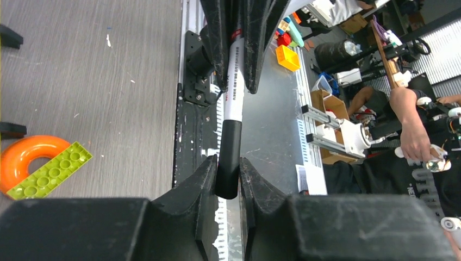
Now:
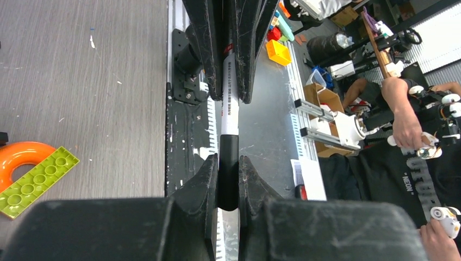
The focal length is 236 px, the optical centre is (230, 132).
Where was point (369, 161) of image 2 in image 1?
[374, 170]
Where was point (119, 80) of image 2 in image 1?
[133, 79]
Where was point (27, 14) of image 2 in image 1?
[49, 12]
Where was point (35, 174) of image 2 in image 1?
[50, 168]
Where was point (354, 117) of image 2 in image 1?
[360, 125]
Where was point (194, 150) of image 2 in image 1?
[202, 151]
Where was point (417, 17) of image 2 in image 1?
[427, 28]
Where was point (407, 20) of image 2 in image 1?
[417, 31]
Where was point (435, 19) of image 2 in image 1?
[445, 31]
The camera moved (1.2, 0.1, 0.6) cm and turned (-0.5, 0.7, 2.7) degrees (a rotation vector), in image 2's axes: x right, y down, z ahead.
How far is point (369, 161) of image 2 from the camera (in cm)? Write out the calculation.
In image 1: (374, 170)
Lens distortion: small
Corrected for the turn = (374, 170) rotated by (0.5, -0.7, -2.7) degrees = (371, 161)
Parallax in x = 371 - 369 = 2 px, too small to triangulate
Estimated depth ≈ 116.4 cm
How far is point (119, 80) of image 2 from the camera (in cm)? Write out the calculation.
In image 1: (133, 79)
Lens distortion: small
Corrected for the turn = (133, 79) rotated by (0.5, -0.7, -2.7) degrees = (127, 81)
Parallax in x = 127 - 119 = 8 px, too small to triangulate
Estimated depth ≈ 45.2 cm
